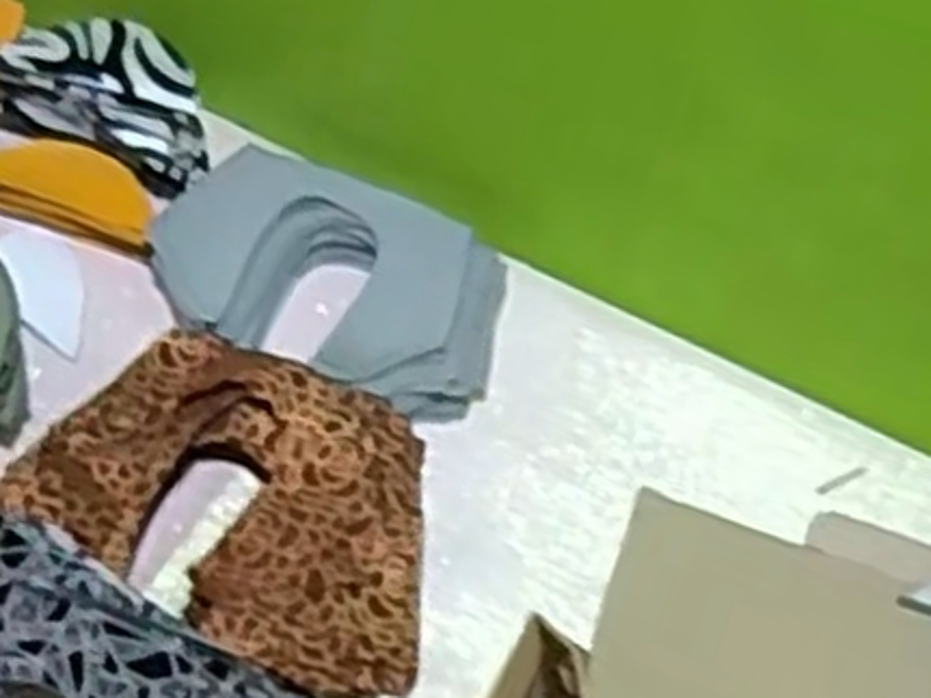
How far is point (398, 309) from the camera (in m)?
0.72
